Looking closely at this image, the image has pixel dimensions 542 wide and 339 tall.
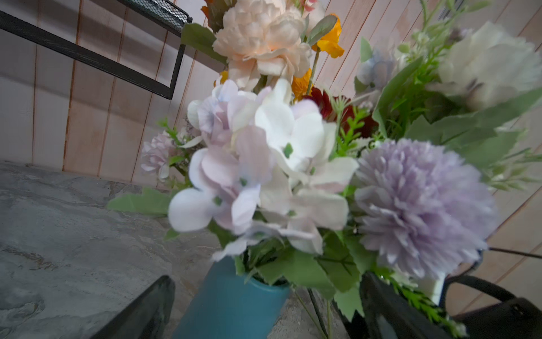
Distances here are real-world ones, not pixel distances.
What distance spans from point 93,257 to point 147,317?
1.145 feet

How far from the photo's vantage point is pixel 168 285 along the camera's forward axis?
88 millimetres

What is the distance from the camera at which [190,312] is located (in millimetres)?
179

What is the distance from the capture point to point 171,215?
86 mm

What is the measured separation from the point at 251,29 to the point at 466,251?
16.5 centimetres

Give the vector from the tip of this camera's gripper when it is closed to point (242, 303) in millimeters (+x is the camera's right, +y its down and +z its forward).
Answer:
(-17, 41, 52)

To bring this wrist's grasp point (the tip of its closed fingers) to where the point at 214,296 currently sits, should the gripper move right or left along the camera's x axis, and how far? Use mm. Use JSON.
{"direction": "left", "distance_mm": 41}

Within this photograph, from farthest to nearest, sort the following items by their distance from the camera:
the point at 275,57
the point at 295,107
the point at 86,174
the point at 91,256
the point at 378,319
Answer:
the point at 86,174
the point at 91,256
the point at 275,57
the point at 295,107
the point at 378,319

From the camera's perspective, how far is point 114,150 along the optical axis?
0.481 m

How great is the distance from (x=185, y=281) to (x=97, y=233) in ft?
0.598

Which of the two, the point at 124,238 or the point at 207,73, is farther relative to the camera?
the point at 207,73

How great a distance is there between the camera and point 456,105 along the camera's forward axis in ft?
0.406

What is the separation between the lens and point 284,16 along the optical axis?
0.135 meters

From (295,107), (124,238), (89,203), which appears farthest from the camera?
(89,203)

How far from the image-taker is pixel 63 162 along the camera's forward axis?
17.67 inches

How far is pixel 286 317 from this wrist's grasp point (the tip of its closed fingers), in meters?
0.367

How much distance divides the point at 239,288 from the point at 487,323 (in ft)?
0.729

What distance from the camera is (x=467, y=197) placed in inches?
3.23

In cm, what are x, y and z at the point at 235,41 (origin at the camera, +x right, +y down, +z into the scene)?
(-2.2, -9.0, 13.8)

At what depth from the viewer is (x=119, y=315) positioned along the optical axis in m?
0.068

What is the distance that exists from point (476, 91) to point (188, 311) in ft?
0.894

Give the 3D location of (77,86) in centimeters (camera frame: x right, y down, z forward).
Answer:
(-39.9, -17.7, 40.3)

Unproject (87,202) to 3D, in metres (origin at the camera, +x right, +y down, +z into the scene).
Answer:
(-0.370, 0.052, 0.394)

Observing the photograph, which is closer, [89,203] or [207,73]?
[89,203]

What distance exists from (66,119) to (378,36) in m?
0.907

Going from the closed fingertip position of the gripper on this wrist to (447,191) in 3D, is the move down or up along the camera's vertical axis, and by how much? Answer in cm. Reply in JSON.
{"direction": "up", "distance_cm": 4.4}
